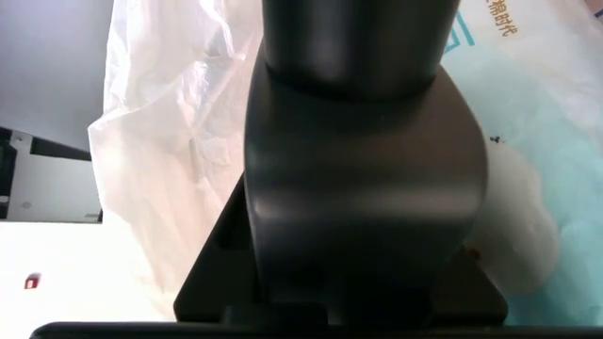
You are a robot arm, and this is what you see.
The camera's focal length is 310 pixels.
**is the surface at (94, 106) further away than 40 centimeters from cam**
yep

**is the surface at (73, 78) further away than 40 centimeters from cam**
yep

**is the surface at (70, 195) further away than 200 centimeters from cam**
yep

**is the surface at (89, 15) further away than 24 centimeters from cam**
yep

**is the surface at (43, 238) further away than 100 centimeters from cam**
yep

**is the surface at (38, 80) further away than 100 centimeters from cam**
nope

